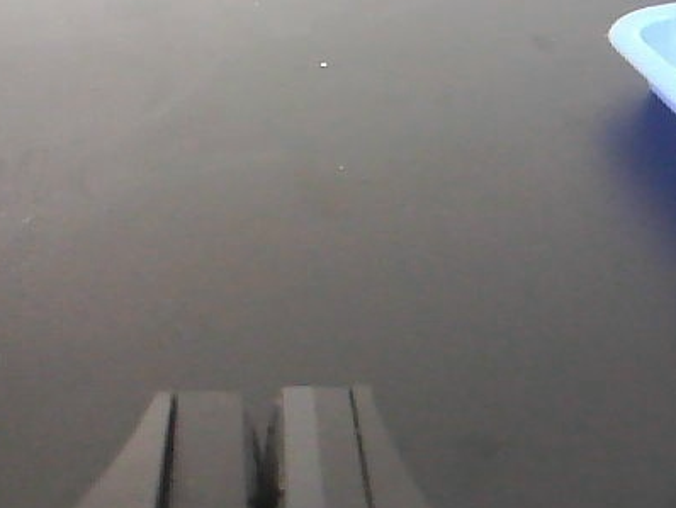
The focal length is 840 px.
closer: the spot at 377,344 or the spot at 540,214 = spot at 377,344
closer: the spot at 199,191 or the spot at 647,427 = spot at 647,427
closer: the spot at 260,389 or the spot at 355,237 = spot at 260,389
